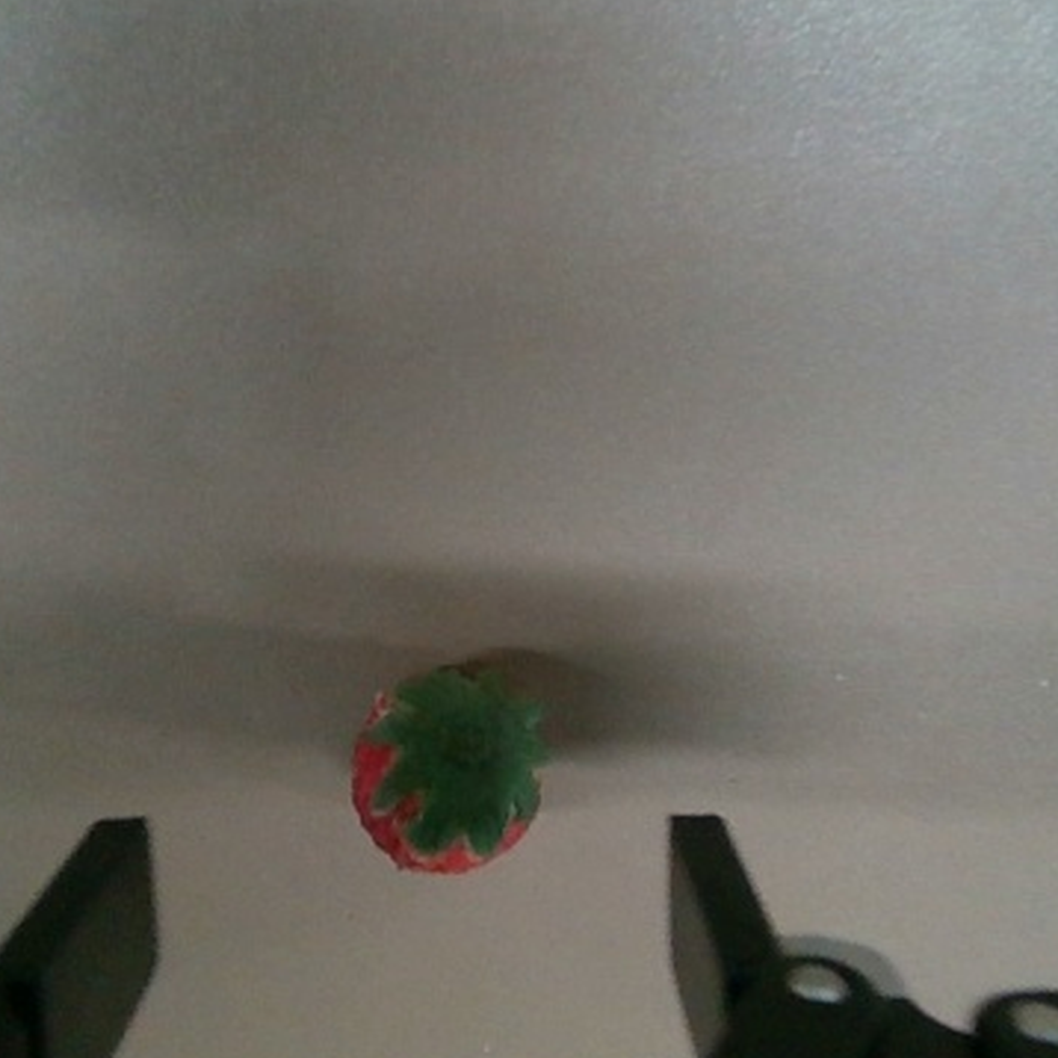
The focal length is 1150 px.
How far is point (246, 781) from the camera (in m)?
0.20
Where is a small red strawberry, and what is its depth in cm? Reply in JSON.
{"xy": [450, 749], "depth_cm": 17.7}
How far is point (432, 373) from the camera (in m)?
0.18
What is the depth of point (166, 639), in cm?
19.5
